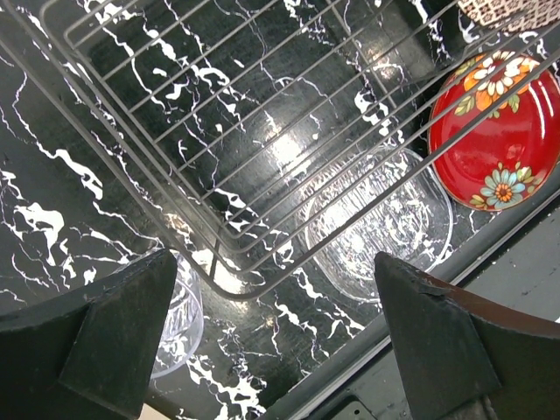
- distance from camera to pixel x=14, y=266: 0.297 meters
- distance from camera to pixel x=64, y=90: 0.283 meters
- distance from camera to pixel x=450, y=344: 0.086 meters
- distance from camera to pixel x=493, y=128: 0.351 meters
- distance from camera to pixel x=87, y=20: 0.278 meters
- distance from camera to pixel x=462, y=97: 0.317 meters
